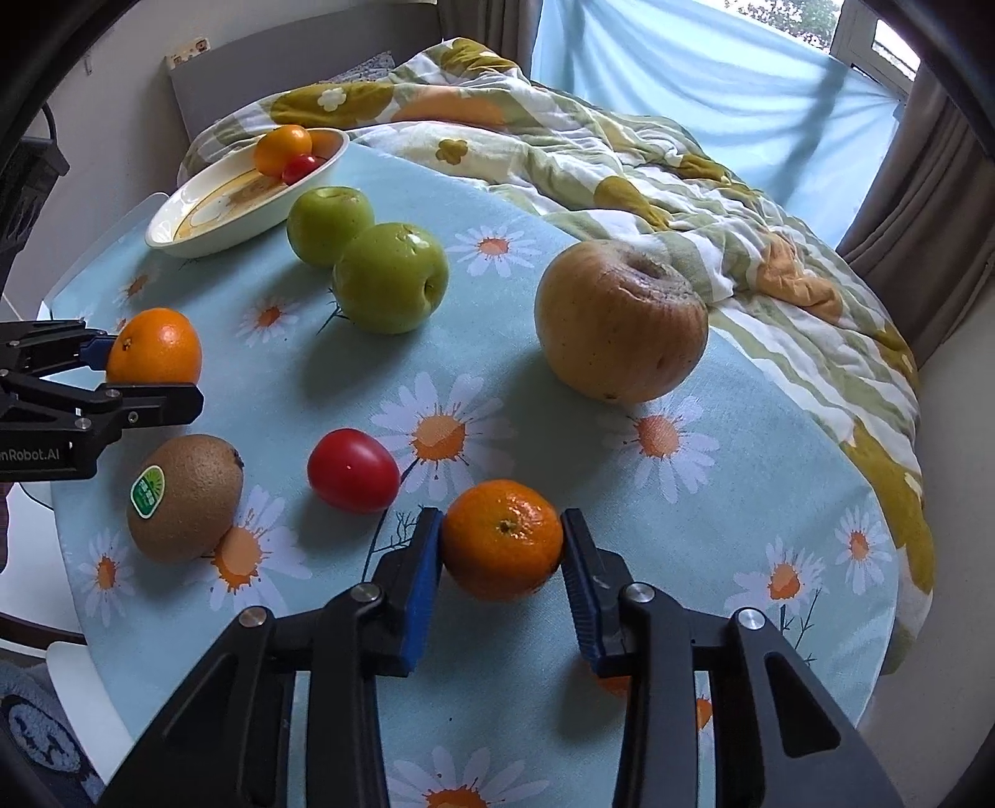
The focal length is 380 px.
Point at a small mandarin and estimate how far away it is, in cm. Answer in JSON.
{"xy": [502, 537], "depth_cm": 9.9}
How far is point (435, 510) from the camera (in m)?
0.115
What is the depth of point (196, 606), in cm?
11.2
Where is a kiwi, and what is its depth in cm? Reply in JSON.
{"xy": [186, 497], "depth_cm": 10.5}
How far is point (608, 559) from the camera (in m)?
0.090
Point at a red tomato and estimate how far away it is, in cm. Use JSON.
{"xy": [352, 470], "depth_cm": 12.4}
